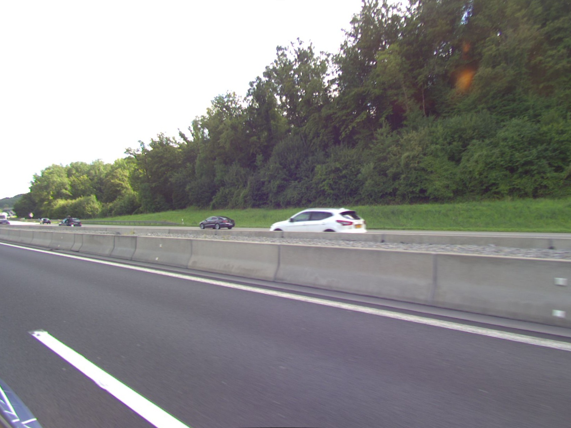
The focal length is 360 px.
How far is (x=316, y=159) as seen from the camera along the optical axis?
175ft

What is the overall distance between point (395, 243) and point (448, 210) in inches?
1091

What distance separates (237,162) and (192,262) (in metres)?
66.3

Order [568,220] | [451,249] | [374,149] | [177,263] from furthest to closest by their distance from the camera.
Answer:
[374,149]
[568,220]
[177,263]
[451,249]

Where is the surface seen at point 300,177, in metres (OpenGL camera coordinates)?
(2.27, 5.62, -55.38)

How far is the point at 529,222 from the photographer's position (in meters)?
27.3

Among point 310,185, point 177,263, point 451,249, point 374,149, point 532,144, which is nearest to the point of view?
point 451,249

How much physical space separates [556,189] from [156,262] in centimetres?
3753

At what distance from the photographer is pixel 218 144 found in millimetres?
78979

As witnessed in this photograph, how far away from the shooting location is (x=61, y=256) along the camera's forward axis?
14.7 m

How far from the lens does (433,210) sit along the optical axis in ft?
113

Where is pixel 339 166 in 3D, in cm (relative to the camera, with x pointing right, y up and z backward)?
(747, 647, -4964)

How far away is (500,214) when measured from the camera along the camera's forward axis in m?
29.7

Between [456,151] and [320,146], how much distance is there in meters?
23.3

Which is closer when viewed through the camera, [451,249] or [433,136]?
[451,249]

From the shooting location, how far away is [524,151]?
36.6m

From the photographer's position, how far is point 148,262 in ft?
38.9

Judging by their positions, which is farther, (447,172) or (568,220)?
(447,172)

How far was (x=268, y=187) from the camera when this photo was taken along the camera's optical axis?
58.4m

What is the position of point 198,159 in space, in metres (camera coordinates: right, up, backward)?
(-19.04, 11.74, -78.03)

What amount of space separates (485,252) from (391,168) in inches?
1518

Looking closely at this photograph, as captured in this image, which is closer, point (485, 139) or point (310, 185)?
point (485, 139)

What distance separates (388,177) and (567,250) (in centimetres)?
4092
